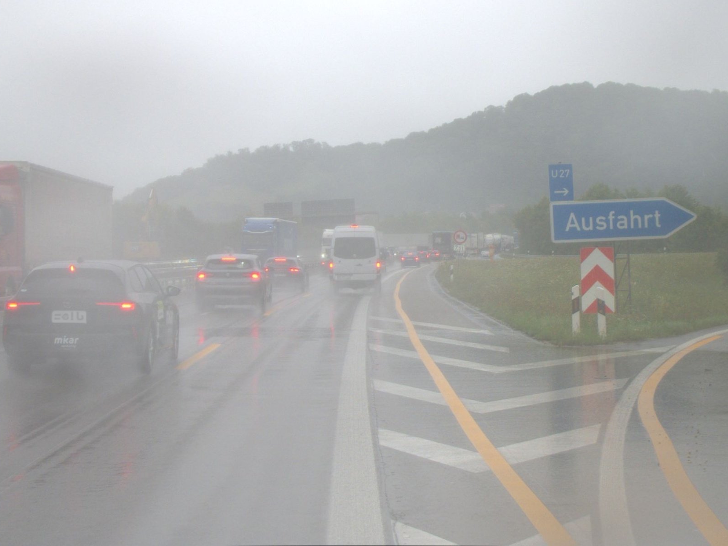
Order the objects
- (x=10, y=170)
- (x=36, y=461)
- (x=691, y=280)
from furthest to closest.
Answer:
(x=10, y=170)
(x=691, y=280)
(x=36, y=461)

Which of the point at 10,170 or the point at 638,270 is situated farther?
the point at 10,170

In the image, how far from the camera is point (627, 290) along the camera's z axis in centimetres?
2848

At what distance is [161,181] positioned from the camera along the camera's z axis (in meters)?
17.9

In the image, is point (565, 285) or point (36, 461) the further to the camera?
point (565, 285)

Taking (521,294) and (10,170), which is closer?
(521,294)

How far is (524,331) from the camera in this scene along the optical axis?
28710mm

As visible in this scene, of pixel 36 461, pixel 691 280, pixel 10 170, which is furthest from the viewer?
pixel 10 170

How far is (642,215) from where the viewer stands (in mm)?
36719

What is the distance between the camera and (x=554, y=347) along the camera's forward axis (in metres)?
28.6

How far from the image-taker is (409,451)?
94.1 ft

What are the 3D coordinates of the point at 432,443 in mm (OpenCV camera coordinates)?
(1269, 3120, 28657)

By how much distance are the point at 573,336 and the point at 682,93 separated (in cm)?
477

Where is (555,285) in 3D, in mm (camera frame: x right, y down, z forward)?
(3509, 233, 28603)

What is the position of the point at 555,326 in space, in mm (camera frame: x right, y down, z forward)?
(3512, 978, 28649)

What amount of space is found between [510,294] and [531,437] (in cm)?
264

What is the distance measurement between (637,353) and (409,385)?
4.20 meters

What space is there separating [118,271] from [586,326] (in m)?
12.9

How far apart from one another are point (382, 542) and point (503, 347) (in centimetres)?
2052

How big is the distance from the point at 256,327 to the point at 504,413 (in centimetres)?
1155

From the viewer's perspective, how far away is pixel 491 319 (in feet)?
94.4

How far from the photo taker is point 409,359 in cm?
2890

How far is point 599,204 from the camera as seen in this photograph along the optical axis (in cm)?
3676
